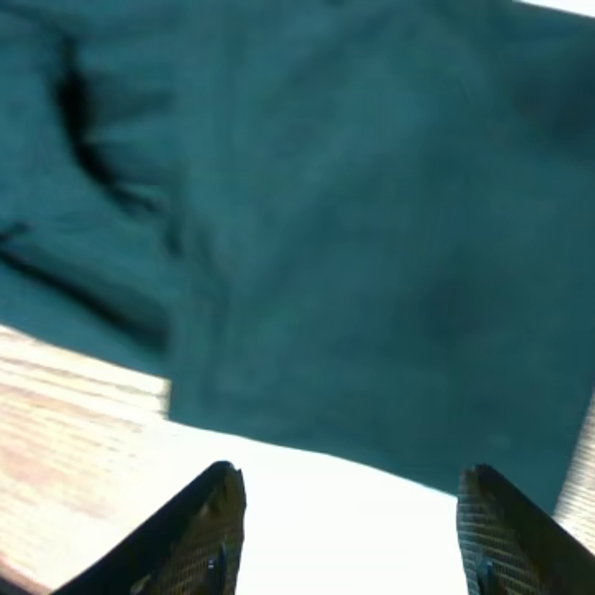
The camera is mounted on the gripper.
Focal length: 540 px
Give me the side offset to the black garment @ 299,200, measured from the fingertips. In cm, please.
Maybe 2.3cm to the left.

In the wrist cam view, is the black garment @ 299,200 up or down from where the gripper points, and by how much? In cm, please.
Should be 1.1cm up.

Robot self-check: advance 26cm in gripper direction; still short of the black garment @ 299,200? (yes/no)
no

